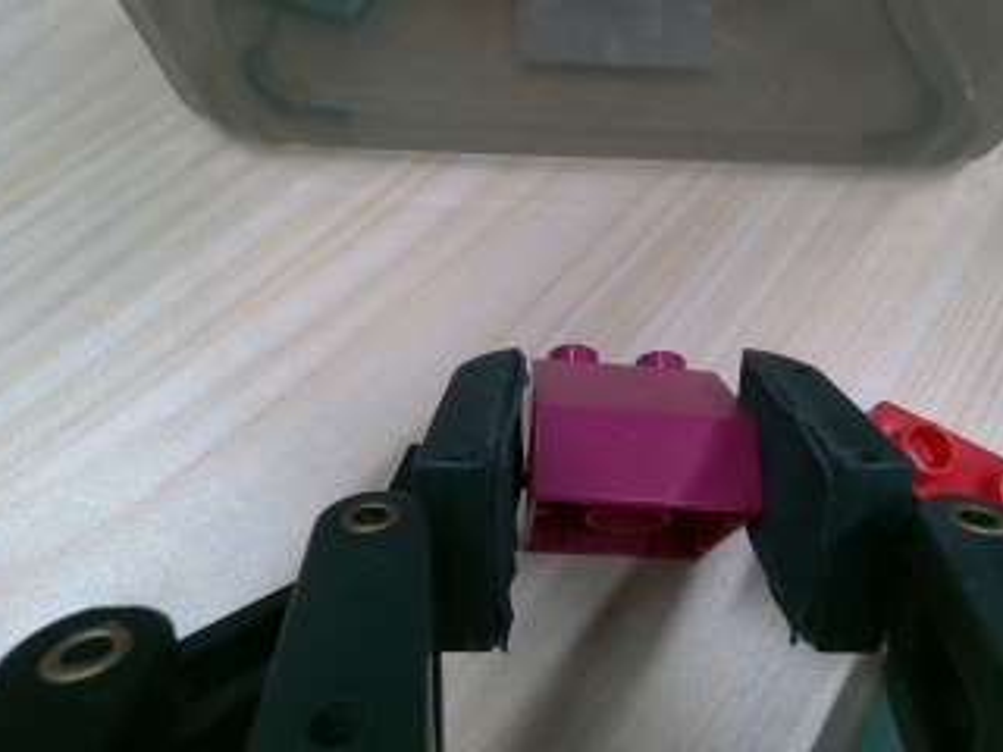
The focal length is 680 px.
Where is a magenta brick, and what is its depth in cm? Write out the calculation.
Position in the image: (644, 480)
Endpoints: (529, 447), (758, 458)
Size in the image = sqrt((758 - 529)**2 + (458 - 447)**2) = 229 px
Physical size ~ 3.0 cm
Depth = focal length * physical size / size in the image = 680 * 3.0 / 229 = 8.9 cm
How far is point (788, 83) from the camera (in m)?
0.136
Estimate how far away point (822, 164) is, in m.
0.161
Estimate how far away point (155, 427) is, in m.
0.118
